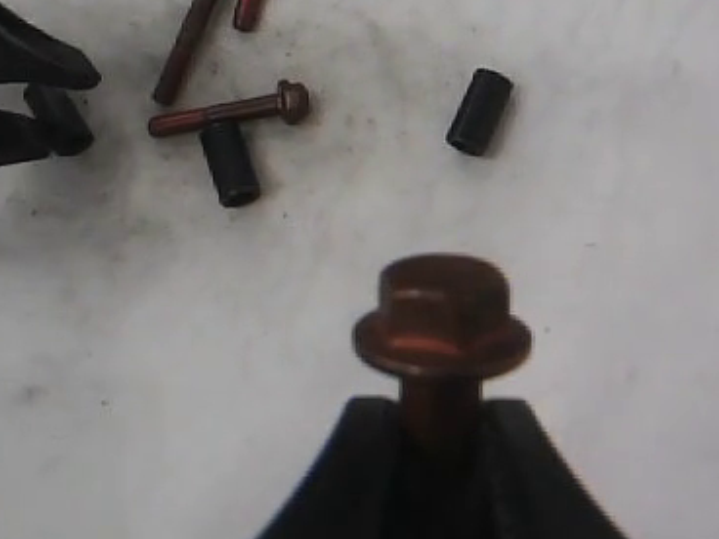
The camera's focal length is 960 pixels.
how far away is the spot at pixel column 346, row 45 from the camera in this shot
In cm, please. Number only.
42.6

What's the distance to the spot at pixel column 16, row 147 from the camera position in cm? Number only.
41.5

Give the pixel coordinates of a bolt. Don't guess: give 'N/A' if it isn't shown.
column 444, row 323

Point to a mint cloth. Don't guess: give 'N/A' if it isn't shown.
N/A

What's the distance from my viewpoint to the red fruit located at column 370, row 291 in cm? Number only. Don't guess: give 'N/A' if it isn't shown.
N/A

